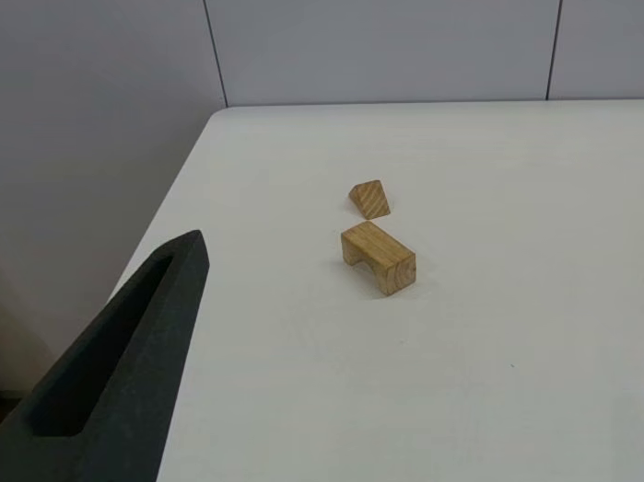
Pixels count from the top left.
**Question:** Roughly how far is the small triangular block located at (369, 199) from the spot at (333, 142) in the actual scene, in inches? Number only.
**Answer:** 5.4

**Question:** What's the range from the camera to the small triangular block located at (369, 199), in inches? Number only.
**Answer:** 21.7

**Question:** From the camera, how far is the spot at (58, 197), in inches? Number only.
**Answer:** 36.1

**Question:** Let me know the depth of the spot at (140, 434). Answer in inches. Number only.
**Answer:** 3.4

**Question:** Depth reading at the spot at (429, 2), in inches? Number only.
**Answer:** 25.7

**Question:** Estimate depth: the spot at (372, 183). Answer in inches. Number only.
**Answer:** 21.9

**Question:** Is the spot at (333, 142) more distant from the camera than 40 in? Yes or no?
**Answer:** No.

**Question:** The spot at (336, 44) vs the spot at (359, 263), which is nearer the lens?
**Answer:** spot at (359, 263)

